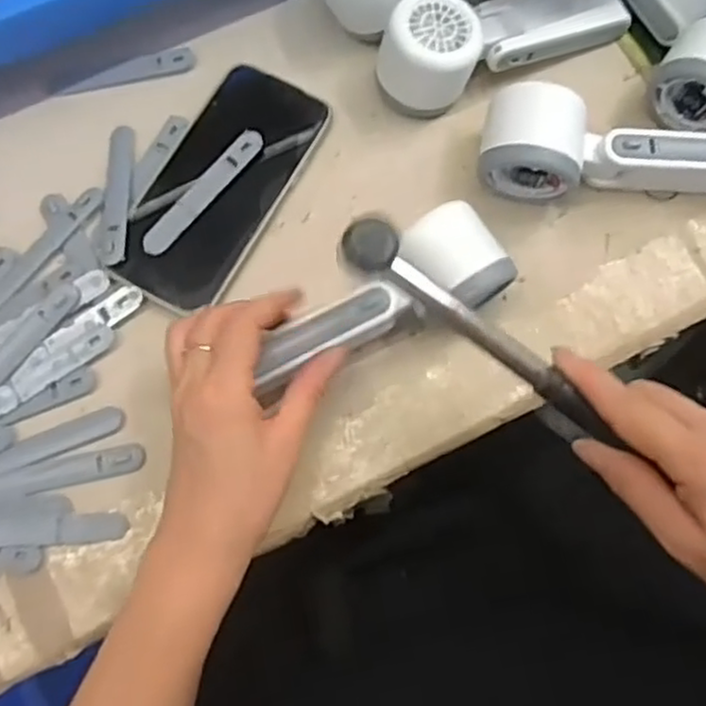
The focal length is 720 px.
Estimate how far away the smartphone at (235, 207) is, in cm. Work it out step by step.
Edge pixels: (287, 82), (149, 300)
True size across the view ≈ 15.8 cm
Size in the image = sqrt((287 - 149)^2 + (300 - 82)^2) = 258 px
Depth = focal length * true size / size in the image = 720 * 15.8 / 258 = 44.1 cm
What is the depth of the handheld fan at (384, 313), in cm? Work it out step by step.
Edge pixels: (260, 401), (491, 234)
True size across the view ≈ 15.6 cm
Size in the image = sqrt((491 - 260)^2 + (401 - 234)^2) = 285 px
Depth = focal length * true size / size in the image = 720 * 15.6 / 285 = 39.4 cm
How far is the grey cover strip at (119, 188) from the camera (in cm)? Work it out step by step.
Edge pixels: (125, 126), (111, 267)
True size across the view ≈ 8.6 cm
Size in the image = sqrt((125 - 111)^2 + (267 - 126)^2) = 142 px
Depth = focal length * true size / size in the image = 720 * 8.6 / 142 = 43.6 cm
